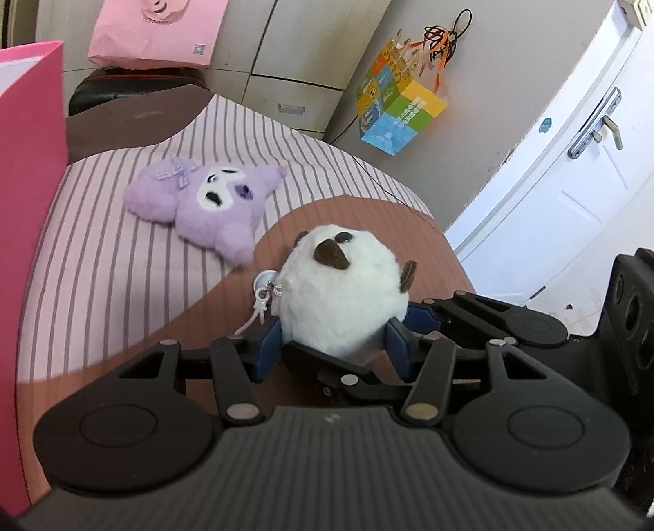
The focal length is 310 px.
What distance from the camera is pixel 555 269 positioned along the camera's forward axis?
41.60 inches

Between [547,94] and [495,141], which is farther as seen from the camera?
[495,141]

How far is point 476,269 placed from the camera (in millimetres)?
821

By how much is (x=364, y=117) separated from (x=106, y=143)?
0.60 metres

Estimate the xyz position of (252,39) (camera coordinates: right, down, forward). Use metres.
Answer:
(-0.223, -0.610, 0.700)

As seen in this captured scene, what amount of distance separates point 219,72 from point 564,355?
967 mm

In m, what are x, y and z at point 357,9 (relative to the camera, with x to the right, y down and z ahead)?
(0.083, -0.745, 0.714)

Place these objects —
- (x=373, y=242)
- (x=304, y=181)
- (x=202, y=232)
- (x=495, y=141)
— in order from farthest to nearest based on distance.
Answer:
(x=495, y=141), (x=304, y=181), (x=202, y=232), (x=373, y=242)

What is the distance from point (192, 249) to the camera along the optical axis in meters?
0.19

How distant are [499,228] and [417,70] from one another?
0.43m

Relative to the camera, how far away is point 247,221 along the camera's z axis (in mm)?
181

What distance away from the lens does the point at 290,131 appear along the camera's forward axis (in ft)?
1.21

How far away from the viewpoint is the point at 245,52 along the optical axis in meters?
0.72

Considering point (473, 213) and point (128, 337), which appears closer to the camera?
point (128, 337)

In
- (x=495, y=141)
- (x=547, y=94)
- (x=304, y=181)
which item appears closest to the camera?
(x=304, y=181)

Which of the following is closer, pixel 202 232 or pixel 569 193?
pixel 202 232

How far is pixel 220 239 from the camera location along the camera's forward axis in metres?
0.17

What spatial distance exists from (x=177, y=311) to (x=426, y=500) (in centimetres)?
16.5

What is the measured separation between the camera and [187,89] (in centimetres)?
34.2

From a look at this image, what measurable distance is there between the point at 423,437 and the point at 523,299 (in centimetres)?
151.0

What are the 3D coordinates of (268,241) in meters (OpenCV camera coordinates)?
(-0.046, -0.008, 0.226)

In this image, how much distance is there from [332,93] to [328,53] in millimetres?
165

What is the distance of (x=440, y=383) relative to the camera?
7.1 cm
